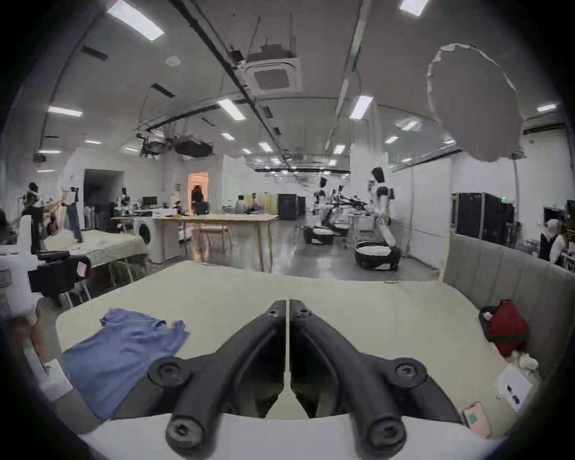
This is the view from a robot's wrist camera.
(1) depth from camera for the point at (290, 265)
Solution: Roughly 2.56m from the viewpoint.
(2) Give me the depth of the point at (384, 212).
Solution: It's about 2.12m away.
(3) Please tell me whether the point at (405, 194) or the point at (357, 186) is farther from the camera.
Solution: The point at (357, 186), it's more distant.
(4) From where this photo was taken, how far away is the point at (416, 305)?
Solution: About 0.64m from the camera.
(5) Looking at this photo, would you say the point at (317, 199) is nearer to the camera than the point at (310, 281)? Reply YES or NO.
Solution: NO
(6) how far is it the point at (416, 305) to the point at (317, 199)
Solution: Roughly 3.32m in a straight line.
